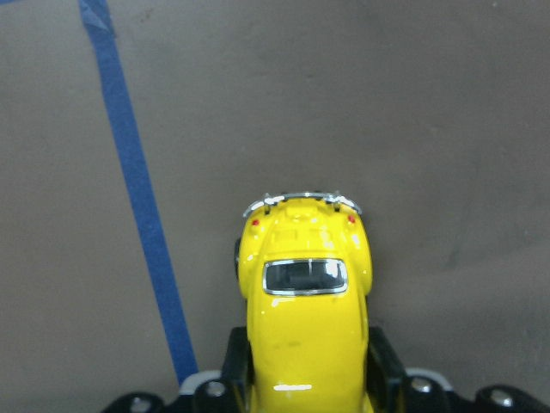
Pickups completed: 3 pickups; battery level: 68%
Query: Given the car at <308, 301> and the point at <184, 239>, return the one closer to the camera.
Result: car at <308, 301>
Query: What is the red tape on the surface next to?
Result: The tape on the surface is blue, not red, and it runs to the left of the toy car.
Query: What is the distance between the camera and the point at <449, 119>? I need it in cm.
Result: 14.2
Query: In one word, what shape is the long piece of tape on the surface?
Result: Strip
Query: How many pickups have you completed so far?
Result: I have completed 3 pickups so far.
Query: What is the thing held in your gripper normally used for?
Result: It looks like a toy car, which is normally used for play or display.
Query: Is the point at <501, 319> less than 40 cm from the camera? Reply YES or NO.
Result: YES
